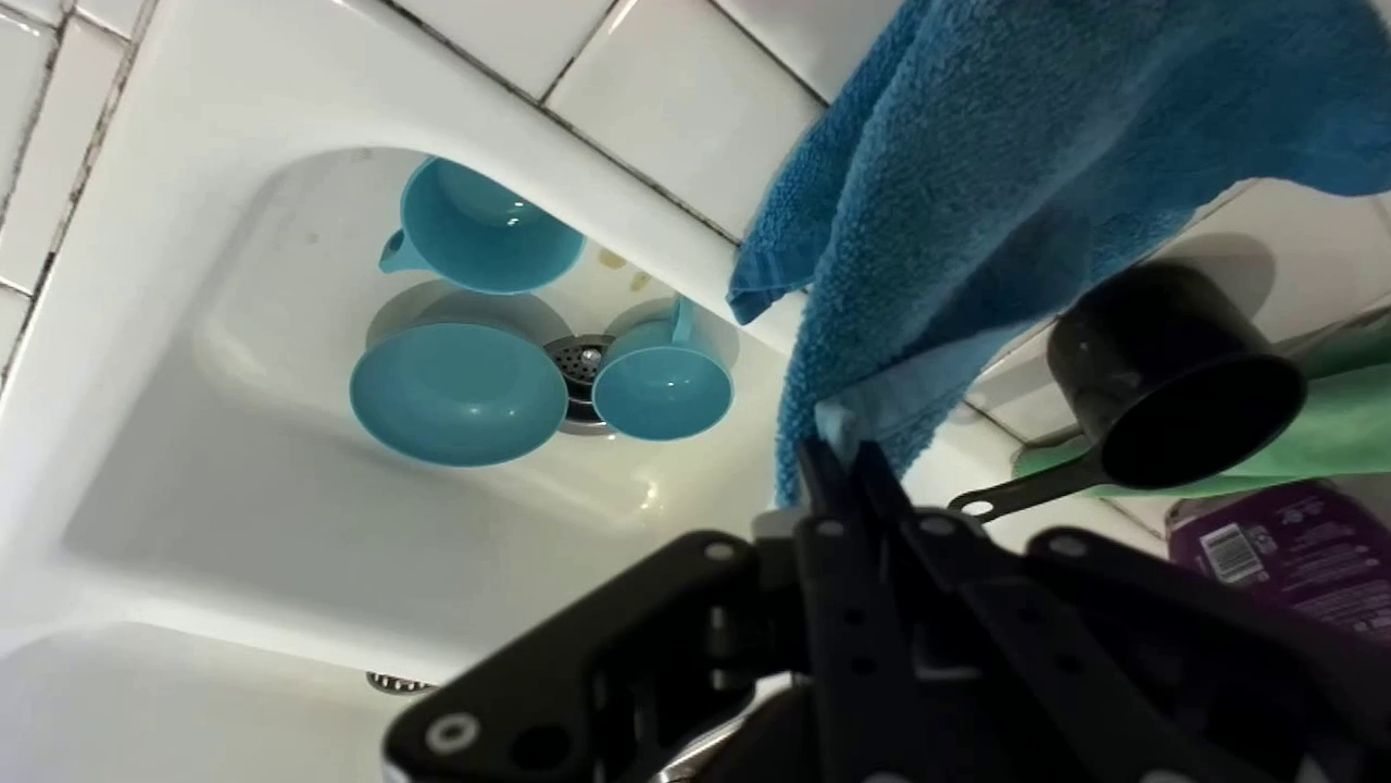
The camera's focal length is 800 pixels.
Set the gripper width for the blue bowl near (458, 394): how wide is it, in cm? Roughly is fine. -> My estimate is 14 cm.
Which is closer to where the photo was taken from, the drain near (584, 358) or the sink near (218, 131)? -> That's the sink.
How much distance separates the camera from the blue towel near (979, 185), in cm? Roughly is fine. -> Somewhere near 18 cm.
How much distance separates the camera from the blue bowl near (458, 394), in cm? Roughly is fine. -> Around 57 cm.
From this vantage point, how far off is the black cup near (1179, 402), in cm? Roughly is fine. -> About 32 cm from the camera.
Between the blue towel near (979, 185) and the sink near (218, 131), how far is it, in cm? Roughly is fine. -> Roughly 22 cm in a straight line.
